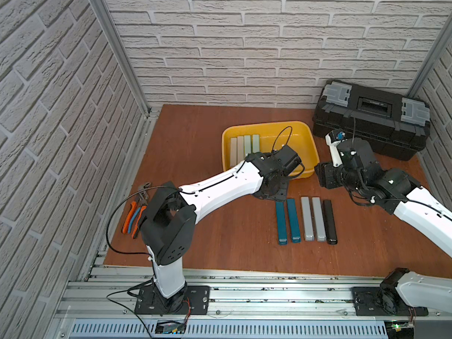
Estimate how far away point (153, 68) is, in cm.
110.8
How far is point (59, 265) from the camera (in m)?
0.743
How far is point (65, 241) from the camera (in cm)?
76.1
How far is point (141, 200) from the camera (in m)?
0.933
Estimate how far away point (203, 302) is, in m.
0.750
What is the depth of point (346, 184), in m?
0.630
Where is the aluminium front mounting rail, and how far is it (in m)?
(323, 296), 0.771 m
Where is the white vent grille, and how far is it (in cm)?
(364, 329), 71.9 cm
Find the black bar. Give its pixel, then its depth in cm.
(331, 236), 85.8 cm
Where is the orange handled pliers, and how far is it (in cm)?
(133, 205), 92.1 cm
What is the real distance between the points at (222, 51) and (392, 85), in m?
0.738
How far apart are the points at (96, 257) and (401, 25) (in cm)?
129.1
